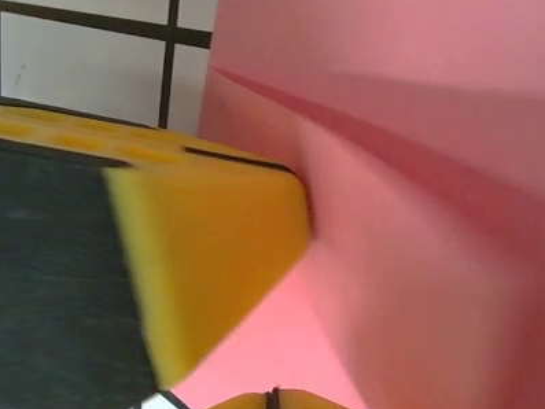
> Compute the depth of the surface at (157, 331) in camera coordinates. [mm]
79 millimeters
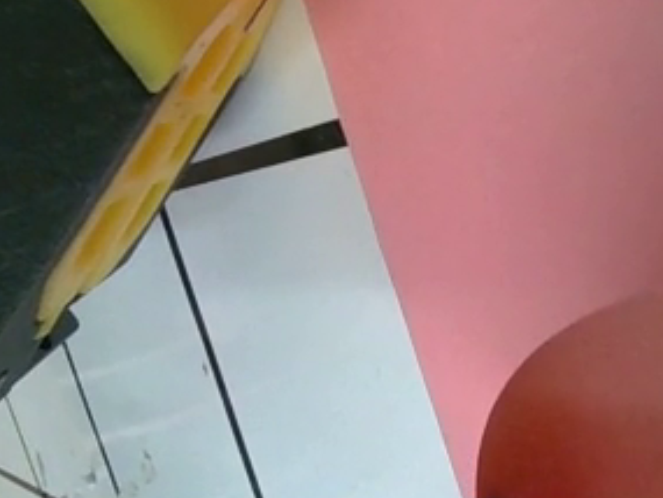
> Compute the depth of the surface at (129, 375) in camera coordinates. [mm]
239 millimeters
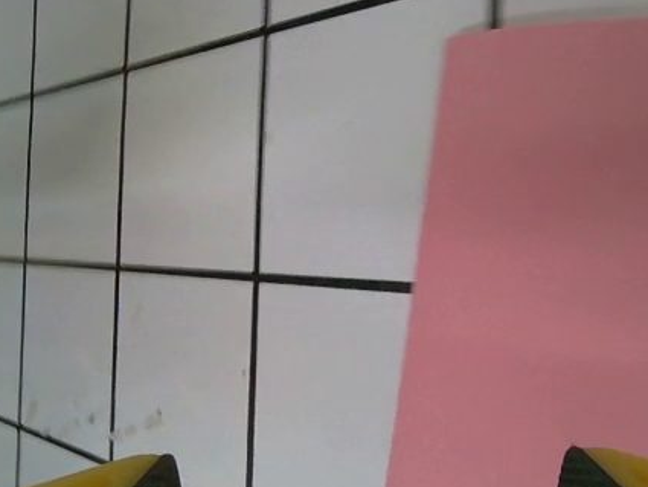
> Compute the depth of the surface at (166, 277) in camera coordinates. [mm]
283 millimeters
